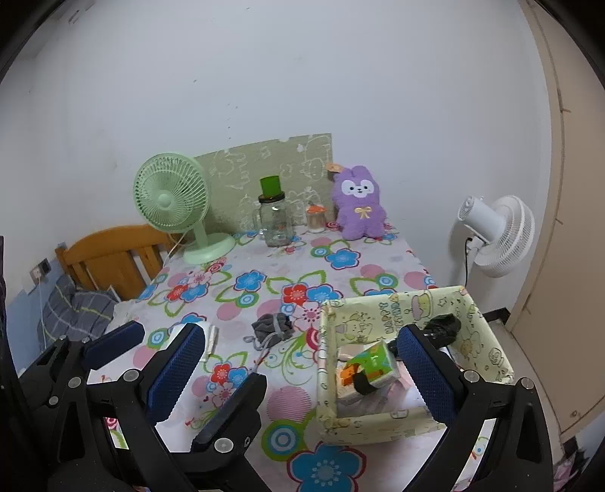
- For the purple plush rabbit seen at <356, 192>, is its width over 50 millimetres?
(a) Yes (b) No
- a
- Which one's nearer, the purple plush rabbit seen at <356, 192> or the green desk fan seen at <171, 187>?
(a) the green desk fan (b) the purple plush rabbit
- a
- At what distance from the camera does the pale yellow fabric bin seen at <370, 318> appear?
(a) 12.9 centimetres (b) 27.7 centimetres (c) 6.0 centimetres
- b
